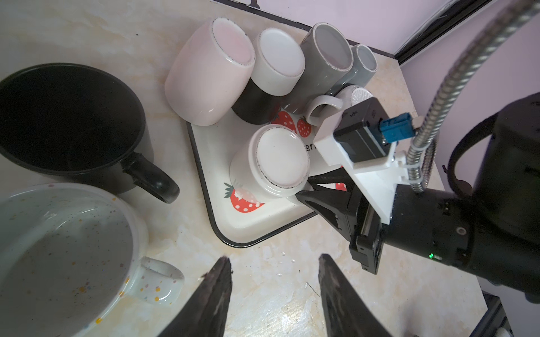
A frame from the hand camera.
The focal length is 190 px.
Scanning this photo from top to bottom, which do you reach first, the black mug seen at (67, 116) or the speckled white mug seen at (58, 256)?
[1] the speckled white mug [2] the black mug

2

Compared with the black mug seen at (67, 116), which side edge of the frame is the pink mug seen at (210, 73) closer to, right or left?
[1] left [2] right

2

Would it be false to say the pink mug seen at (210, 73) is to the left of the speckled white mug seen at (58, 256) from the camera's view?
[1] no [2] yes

2

